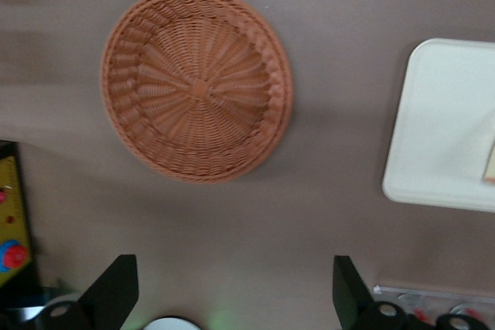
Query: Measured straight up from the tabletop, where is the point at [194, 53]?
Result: approx. 2.3 centimetres
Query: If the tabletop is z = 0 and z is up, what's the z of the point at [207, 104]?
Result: approx. 1.7 centimetres
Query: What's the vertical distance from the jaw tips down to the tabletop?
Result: approx. 40.9 centimetres
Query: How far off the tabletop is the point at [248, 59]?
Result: approx. 1.7 centimetres
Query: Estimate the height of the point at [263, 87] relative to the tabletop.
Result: approx. 1.6 centimetres
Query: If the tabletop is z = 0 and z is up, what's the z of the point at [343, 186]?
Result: approx. 0.0 centimetres
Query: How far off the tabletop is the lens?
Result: approx. 54.5 centimetres
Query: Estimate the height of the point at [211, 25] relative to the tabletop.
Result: approx. 1.8 centimetres
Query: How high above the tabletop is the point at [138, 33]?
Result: approx. 3.4 centimetres
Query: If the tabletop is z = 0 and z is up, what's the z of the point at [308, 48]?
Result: approx. 0.0 centimetres
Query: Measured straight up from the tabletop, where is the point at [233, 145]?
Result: approx. 1.8 centimetres
